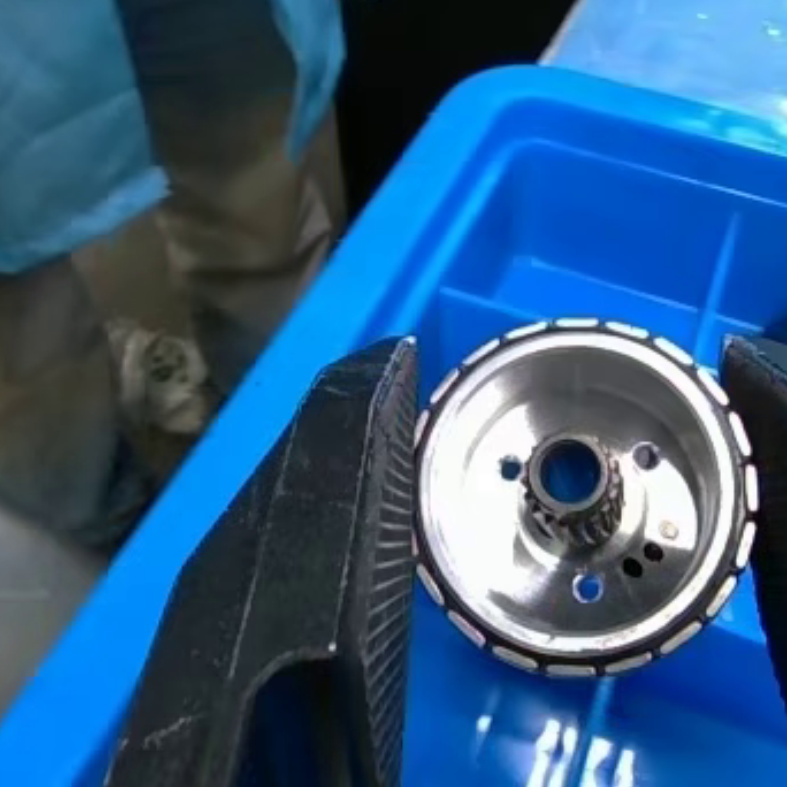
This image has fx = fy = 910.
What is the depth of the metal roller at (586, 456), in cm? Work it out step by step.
Actual size ≈ 3.4 cm
Endpoints: (586, 321), (586, 675)
Size in pixels = 675 − 321 = 354 px
Depth = focal length × actual size ÷ size in pixels = 910 × 3.4 ÷ 354 = 8.7 cm
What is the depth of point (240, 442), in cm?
15.0
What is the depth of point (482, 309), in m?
0.188
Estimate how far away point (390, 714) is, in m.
0.068
